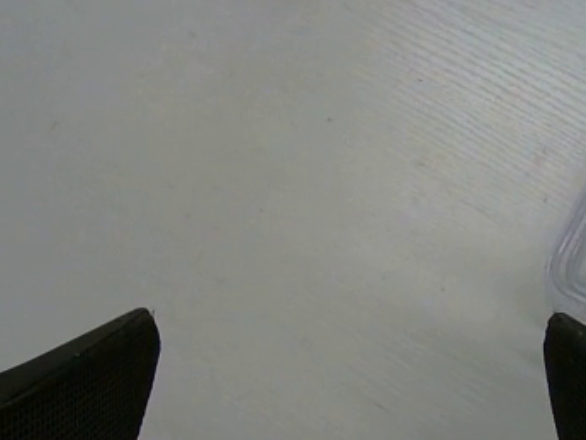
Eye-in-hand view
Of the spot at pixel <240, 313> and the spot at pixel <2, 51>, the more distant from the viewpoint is the spot at pixel <2, 51>.
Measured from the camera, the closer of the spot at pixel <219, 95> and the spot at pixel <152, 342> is the spot at pixel <152, 342>.
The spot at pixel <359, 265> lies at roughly 0.413 m from the camera.
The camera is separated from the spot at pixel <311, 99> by 0.434 m.
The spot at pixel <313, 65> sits 0.436 m from the camera.
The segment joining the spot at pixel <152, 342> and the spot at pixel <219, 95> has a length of 0.325 m.
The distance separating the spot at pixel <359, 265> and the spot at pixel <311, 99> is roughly 0.112 m.
